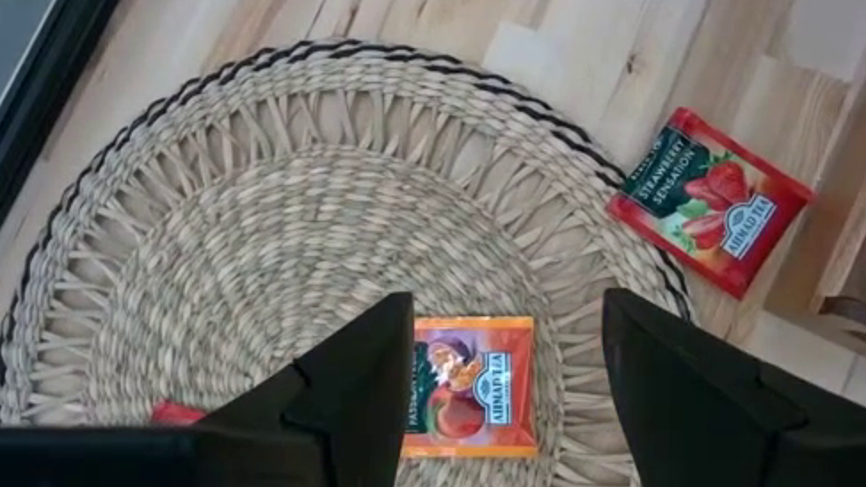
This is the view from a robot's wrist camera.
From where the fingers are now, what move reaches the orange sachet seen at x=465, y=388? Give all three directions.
Left by 0.3 in; down by 4.4 in; forward by 5.2 in
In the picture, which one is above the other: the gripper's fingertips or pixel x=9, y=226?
Pixel x=9, y=226
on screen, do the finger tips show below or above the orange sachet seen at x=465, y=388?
Above
